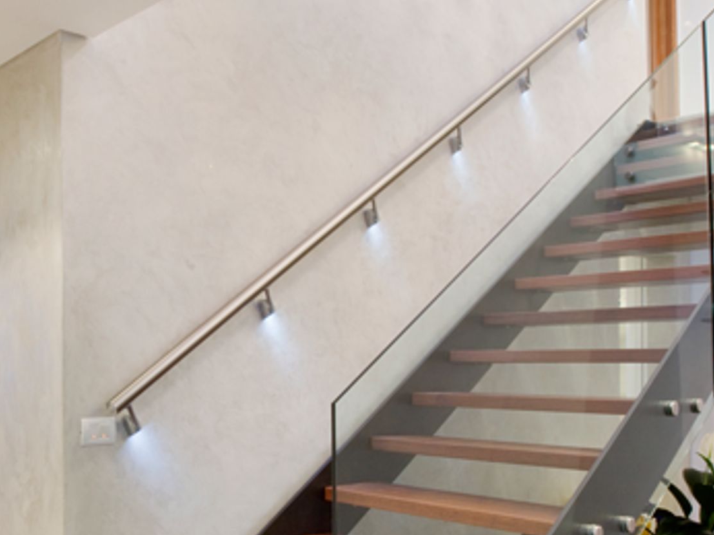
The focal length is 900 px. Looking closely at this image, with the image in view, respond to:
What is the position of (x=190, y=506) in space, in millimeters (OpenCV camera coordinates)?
(-593, 852, 3075)

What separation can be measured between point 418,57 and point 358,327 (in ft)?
4.52

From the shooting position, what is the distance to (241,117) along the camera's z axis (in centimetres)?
343

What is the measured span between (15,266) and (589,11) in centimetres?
391

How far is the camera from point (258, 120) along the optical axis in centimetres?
349

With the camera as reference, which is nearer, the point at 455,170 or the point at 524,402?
the point at 524,402

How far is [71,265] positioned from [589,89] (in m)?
3.84

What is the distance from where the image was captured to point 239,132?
3.41 m

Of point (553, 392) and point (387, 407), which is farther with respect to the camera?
point (553, 392)

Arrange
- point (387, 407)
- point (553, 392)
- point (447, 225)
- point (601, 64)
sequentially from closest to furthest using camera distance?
point (387, 407) < point (553, 392) < point (447, 225) < point (601, 64)

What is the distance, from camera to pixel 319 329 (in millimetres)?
3656

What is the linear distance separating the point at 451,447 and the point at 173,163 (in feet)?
4.48

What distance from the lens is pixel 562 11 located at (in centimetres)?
561

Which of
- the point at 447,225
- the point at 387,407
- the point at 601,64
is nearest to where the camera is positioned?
the point at 387,407

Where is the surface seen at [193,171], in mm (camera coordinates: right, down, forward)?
(-596, -335, 3231)

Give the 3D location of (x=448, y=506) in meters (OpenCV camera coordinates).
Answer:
(0.26, 0.70, 2.61)

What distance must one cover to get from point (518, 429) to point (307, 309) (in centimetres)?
105

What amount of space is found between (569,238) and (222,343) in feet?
6.21

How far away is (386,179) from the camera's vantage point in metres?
3.91

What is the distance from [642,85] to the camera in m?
4.80

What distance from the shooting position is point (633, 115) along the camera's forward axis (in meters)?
4.88

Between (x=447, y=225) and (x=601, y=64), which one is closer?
(x=447, y=225)

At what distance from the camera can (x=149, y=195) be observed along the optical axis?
3079mm
